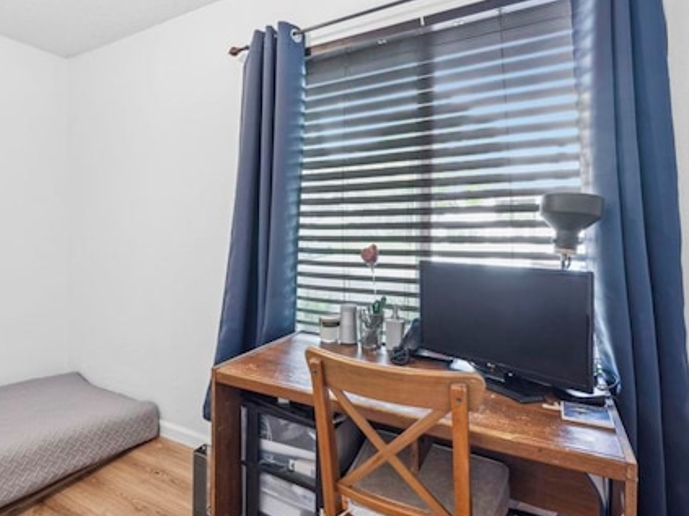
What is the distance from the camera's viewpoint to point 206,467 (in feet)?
5.76

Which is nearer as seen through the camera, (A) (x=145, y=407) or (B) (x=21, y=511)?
(B) (x=21, y=511)

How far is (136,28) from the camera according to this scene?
2.42 m

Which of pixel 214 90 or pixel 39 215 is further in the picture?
pixel 39 215

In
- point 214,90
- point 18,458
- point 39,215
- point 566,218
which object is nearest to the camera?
point 566,218

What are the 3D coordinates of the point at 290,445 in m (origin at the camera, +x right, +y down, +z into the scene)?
(-0.19, 0.63, 1.48)

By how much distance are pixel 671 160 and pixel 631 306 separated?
1.43 ft

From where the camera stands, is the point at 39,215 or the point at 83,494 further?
the point at 39,215

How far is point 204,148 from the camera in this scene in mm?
2275

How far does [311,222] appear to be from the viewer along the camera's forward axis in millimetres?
2110

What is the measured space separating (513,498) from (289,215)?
130 centimetres

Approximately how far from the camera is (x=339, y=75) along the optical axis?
2.01 m

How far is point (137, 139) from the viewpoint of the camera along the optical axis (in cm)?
250

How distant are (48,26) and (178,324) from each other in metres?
1.96

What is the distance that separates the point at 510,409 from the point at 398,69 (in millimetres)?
1398

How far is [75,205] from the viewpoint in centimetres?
282

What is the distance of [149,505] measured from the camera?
6.20 feet

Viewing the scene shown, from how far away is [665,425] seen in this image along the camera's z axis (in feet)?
4.64

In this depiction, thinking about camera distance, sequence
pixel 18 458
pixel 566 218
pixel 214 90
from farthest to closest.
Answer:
1. pixel 214 90
2. pixel 18 458
3. pixel 566 218

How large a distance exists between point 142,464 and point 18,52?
8.75ft

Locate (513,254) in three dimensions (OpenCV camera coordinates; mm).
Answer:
(611, -17, 1718)

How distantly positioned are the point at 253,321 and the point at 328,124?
39.4 inches

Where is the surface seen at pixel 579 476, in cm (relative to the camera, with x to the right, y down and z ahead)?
(68, 64, 142)
